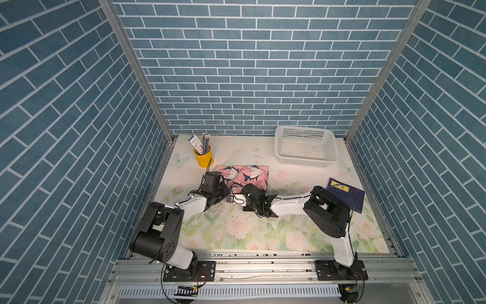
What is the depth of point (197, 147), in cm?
101.7
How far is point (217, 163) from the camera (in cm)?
110.8
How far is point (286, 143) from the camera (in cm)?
120.2
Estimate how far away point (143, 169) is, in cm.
96.9
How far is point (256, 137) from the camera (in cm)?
125.0
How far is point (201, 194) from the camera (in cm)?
69.6
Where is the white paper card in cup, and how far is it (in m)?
(193, 139), 0.985 m
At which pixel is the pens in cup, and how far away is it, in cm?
(205, 137), 99.6 cm
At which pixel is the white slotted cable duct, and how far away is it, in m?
(153, 292), 0.710 m
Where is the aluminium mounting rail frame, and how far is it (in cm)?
(248, 268), 76.6 cm
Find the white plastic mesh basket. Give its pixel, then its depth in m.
(302, 146), 1.190 m
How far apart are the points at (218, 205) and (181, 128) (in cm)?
58.5
